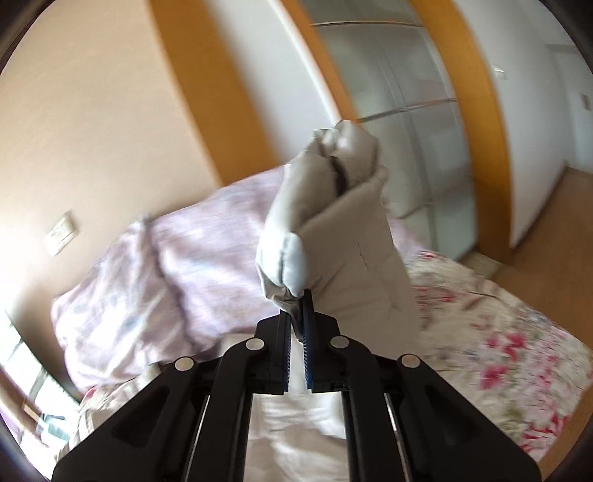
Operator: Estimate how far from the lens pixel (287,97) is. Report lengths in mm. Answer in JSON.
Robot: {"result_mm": 511}
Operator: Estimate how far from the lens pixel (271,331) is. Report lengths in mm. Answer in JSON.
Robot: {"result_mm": 93}
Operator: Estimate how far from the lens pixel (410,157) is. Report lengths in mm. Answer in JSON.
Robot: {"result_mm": 969}
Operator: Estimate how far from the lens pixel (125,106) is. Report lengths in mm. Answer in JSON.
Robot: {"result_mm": 414}
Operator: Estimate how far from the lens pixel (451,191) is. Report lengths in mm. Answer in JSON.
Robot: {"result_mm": 1095}
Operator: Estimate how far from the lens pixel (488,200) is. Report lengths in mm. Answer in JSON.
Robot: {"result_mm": 1024}
